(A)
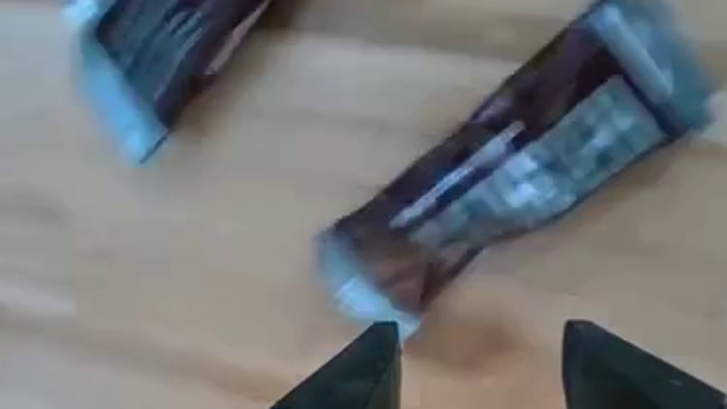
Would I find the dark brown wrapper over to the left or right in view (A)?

right

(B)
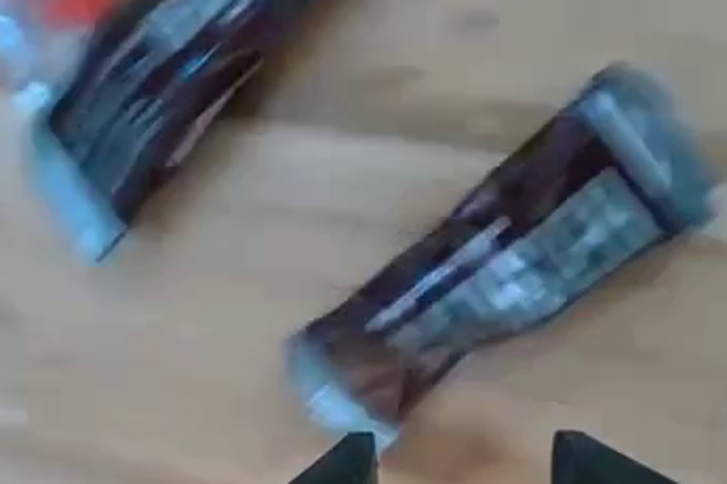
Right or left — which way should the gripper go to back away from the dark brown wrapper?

left

